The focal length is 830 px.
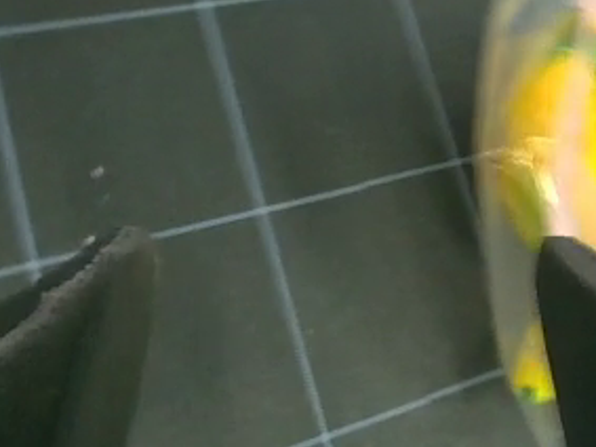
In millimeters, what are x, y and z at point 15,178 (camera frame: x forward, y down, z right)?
(369, -20, -122)

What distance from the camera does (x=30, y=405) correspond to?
0.098 meters

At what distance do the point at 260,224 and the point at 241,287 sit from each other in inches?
1.23

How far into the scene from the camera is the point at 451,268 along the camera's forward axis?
41.6 centimetres

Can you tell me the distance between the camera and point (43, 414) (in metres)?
0.101

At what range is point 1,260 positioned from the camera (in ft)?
1.186

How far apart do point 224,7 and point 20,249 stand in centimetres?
15.2

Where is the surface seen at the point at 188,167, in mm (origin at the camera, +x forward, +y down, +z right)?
(391, -27, -51)

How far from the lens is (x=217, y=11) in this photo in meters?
0.411

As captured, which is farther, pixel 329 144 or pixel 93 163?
pixel 329 144

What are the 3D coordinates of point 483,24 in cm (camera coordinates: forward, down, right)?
(45.3, -11.2, 10.4)

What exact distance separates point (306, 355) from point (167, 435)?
0.230ft

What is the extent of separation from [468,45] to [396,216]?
110mm

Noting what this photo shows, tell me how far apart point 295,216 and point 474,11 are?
0.162 metres

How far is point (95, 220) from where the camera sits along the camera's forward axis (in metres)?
0.375

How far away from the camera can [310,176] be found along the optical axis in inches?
16.01

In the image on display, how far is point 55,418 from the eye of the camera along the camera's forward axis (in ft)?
0.346

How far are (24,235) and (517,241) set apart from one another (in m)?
0.236

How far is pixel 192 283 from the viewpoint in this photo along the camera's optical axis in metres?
0.381

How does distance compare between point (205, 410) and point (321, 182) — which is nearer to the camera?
point (205, 410)
